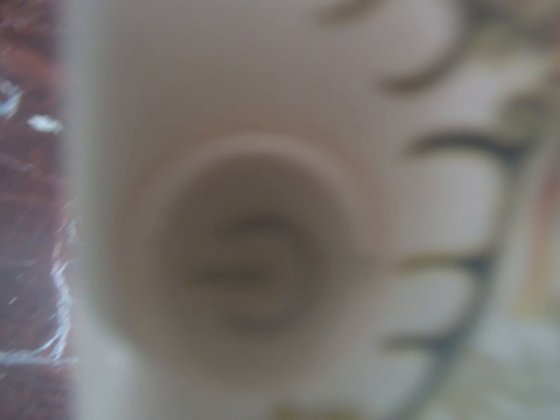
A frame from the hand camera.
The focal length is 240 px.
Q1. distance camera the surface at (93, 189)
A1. The camera is 9.6 centimeters from the surface at (93, 189).

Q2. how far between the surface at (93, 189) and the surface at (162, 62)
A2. I get 5.8 centimeters.

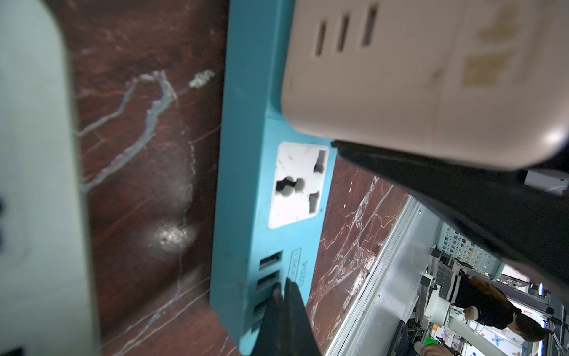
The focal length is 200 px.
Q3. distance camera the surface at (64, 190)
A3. The camera is 6.1 centimeters from the surface at (64, 190).

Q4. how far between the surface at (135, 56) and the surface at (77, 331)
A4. I get 9.2 centimeters.

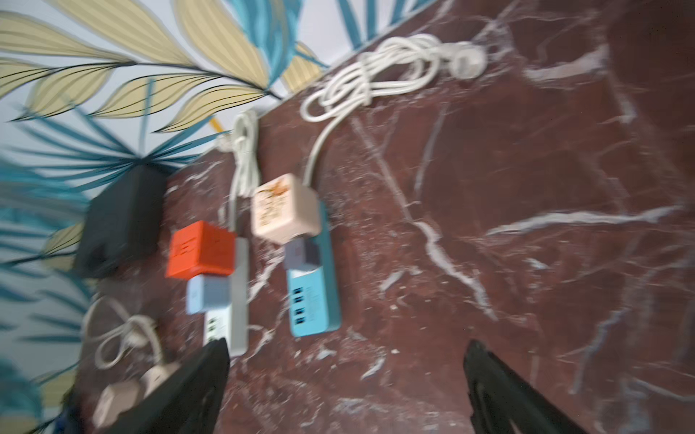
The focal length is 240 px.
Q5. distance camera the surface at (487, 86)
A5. The camera is 28.5 centimeters from the surface at (487, 86).

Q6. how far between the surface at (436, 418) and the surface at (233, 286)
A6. I get 28.4 centimeters.

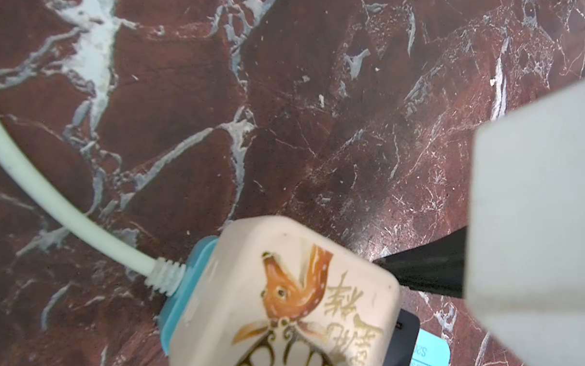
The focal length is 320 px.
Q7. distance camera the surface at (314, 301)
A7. The camera is 9.2 centimeters from the surface at (314, 301).

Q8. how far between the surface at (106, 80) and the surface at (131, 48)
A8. I get 1.9 centimeters.

